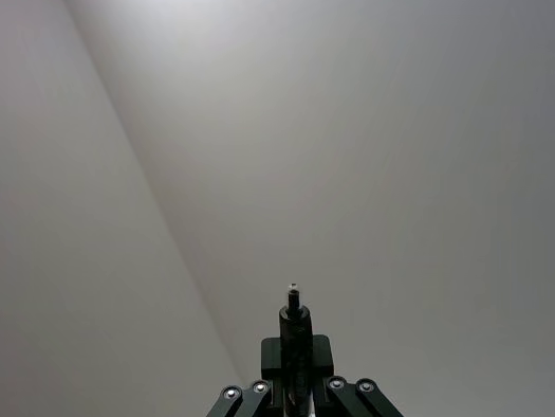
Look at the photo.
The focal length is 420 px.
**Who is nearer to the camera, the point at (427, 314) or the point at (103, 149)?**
That would be the point at (427, 314).

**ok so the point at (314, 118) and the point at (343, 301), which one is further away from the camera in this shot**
The point at (343, 301) is the farther one.

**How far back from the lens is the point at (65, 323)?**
Its depth is about 771 millimetres.

